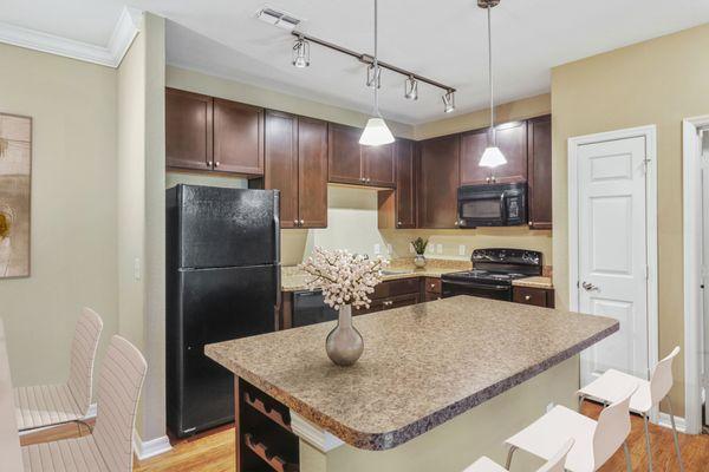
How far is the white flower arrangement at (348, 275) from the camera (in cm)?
125.3
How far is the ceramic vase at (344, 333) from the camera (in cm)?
130.6
